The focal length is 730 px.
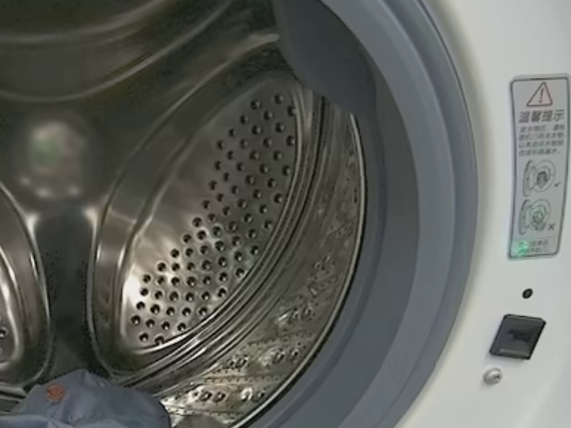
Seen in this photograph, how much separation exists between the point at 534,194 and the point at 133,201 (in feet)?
1.164

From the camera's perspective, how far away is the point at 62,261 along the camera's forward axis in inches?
24.52

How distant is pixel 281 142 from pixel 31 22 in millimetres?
236

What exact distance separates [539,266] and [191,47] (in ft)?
1.075

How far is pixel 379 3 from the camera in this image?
309 mm

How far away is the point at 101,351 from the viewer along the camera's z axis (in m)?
0.660

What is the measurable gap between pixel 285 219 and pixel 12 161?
25.1 cm

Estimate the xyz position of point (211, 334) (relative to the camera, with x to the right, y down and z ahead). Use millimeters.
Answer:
(-66, 113, 695)

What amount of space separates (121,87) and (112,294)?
0.185m

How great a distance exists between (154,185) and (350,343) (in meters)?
0.298

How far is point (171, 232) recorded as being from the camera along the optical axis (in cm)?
66.0

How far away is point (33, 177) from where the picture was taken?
1.945ft

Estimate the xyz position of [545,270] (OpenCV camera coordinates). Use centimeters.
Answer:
(11.4, 2.8, 37.9)

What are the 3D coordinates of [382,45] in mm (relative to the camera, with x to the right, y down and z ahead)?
(35, -64, 315)

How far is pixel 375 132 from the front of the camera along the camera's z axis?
1.255ft

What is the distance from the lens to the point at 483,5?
1.073 feet

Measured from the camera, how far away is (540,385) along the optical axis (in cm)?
39.9

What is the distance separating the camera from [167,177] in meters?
0.640
